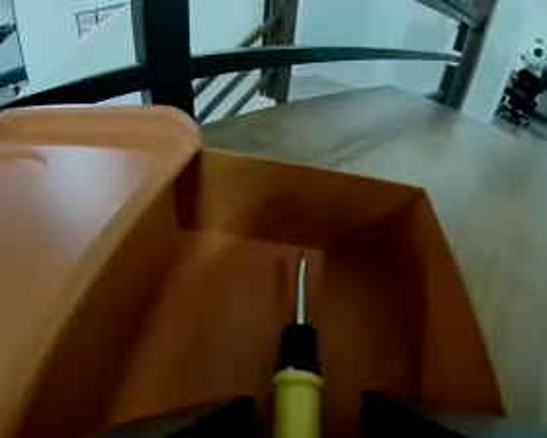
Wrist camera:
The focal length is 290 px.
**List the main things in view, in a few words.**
Pointed tool, orange box, orange tray, table, metal rails, gripper fingers

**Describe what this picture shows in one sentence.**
A yellow and black tool with a thin metal tip is held by a gripper over an open orange box, with an orange tray beside it on a wooden table and dark metal railings behind.

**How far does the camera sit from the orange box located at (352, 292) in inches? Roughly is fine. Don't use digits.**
six inches

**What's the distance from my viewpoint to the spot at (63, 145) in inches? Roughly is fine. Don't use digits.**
five inches

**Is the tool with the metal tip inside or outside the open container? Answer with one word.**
Inside

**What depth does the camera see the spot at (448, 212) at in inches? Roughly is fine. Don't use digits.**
nine inches

